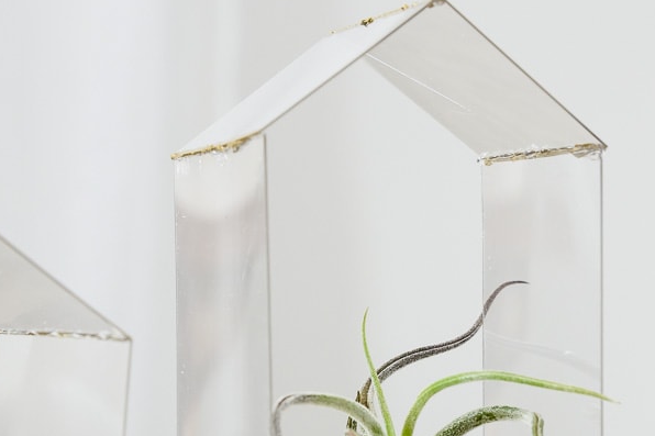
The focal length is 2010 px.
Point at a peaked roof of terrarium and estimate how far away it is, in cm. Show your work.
Pixel: (428, 79)
Edges: (177, 152), (599, 138)
Span in pixels = √((599 - 177)² + (152 - 138)²) = 422 px
Real span ≈ 11.2 cm
Depth = focal length · real span / span in pixels = 2010 · 11.2 / 422 = 53.3 cm
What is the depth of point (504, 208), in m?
0.573
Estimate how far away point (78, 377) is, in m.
0.486
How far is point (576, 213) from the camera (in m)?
0.540
